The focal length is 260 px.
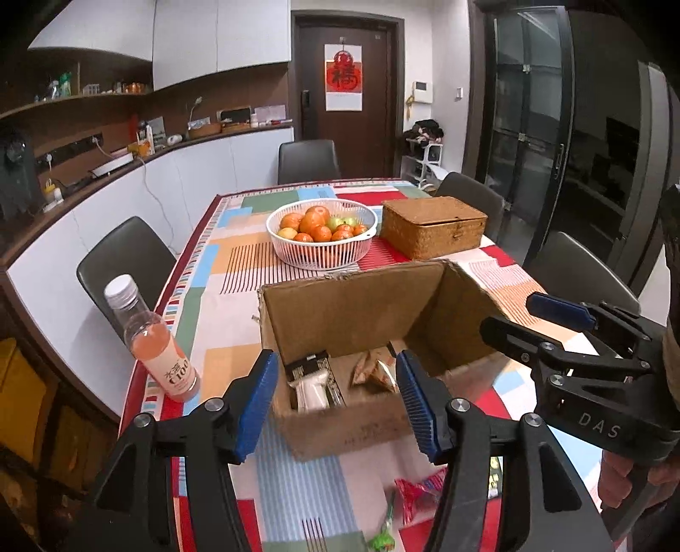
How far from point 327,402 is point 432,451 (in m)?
0.228

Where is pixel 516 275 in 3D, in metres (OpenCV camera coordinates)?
(0.438, -0.032, 0.530)

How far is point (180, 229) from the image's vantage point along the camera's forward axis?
159.0cm

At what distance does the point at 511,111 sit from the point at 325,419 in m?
1.951

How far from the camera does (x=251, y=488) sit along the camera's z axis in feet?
0.727

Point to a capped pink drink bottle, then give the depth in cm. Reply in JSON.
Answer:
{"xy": [160, 344], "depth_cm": 25.2}

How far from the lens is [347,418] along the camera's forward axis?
7.04 inches

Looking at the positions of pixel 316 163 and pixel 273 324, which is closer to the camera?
pixel 273 324

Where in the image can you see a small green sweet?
(383,542)

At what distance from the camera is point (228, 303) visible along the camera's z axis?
46.6 cm

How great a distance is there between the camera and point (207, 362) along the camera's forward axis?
1.190 ft

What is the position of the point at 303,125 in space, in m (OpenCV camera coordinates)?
(-0.293, -1.430, 1.952)

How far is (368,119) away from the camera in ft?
6.641

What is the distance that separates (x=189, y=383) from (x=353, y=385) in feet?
0.745

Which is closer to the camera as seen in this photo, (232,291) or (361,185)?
(232,291)

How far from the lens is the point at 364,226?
2.040ft

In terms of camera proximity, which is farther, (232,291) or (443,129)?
(443,129)

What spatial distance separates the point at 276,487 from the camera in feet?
0.742

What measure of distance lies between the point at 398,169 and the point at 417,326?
88.20 inches
